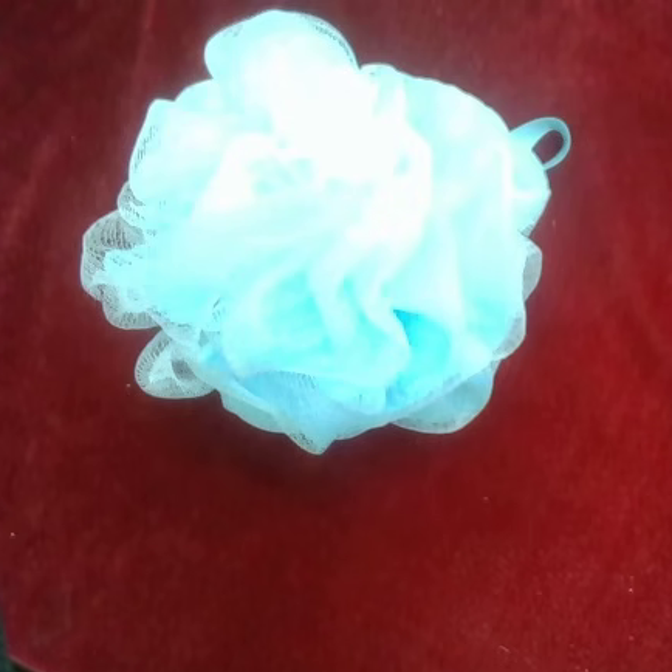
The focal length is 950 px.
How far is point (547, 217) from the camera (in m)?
0.378
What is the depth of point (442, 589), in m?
0.331
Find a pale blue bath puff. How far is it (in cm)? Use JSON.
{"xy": [327, 233], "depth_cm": 26.8}
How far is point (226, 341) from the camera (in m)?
0.274
